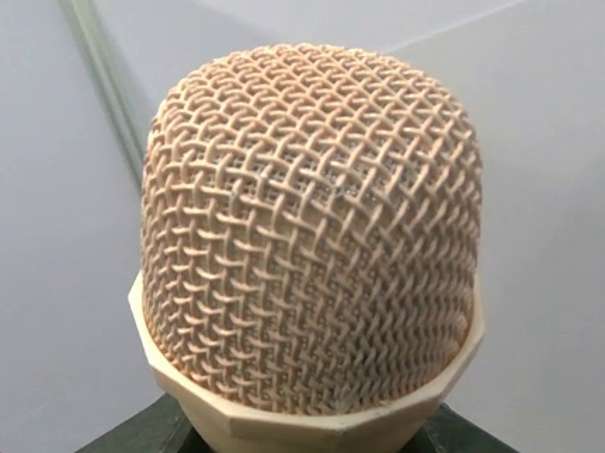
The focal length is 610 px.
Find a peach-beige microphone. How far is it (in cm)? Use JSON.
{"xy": [306, 305], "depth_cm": 6.9}
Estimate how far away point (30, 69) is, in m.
0.848
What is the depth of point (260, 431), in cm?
7.6
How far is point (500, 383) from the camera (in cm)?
76.5
